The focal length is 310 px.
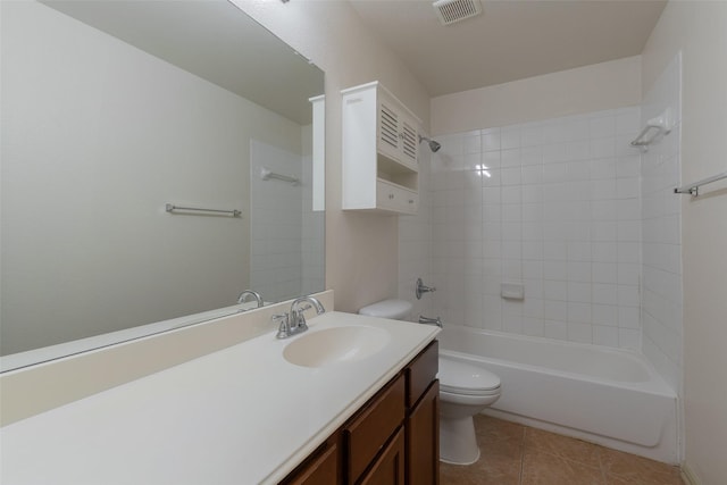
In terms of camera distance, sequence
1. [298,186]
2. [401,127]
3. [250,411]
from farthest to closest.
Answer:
1. [401,127]
2. [298,186]
3. [250,411]

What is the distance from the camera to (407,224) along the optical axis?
2346 millimetres

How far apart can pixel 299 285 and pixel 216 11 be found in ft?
3.40

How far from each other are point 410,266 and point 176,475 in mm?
2062

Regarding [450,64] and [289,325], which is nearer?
[289,325]

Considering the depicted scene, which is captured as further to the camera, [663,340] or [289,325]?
[663,340]

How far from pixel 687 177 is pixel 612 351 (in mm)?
1257

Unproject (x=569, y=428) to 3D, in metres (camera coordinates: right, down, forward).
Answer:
(1.20, 1.08, 1.78)

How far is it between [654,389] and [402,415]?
5.21ft

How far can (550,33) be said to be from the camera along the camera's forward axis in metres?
1.89

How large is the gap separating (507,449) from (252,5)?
242cm

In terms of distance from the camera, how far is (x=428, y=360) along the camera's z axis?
111 centimetres

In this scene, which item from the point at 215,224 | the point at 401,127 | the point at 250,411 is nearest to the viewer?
the point at 250,411

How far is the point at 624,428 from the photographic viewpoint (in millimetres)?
1635

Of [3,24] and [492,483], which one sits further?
[492,483]

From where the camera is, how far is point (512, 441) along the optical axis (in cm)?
176

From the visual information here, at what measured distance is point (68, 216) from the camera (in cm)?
68

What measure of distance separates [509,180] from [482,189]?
22 cm

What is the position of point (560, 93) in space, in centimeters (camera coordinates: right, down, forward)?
(150, -113, 234)

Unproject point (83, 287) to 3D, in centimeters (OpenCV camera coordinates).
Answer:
(-64, 10, 70)

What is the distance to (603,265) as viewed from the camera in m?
2.20

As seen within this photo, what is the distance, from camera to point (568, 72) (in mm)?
2307

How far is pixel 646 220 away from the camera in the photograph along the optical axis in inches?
78.7
